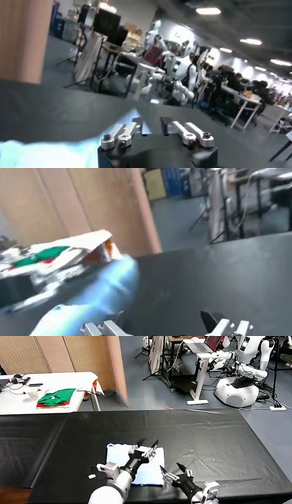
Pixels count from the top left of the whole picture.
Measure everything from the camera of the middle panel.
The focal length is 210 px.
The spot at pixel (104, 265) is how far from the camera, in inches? 29.7 inches
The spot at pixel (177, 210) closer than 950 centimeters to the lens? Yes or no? Yes
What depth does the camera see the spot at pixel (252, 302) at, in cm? 36.2 centimeters
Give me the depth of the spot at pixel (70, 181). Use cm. 187.0 centimeters
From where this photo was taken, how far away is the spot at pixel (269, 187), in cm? 356.7 centimeters
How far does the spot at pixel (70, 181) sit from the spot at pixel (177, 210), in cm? 364.7 centimeters
